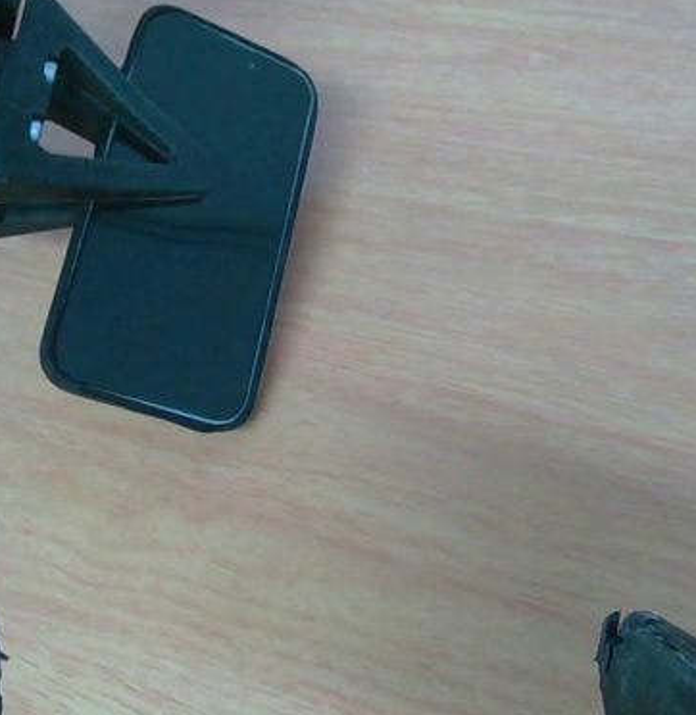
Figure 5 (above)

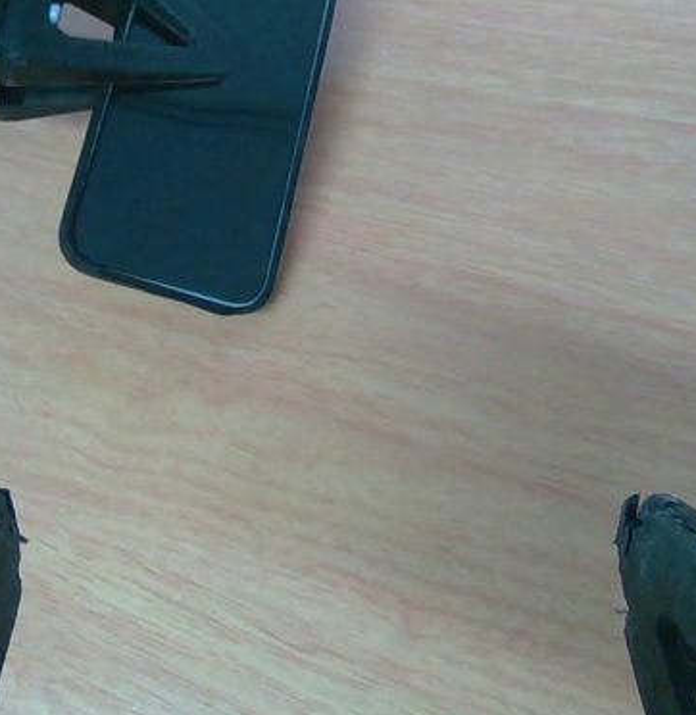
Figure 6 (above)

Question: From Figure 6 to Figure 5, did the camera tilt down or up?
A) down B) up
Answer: B) up

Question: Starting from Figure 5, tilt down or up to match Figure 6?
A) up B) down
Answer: B) down

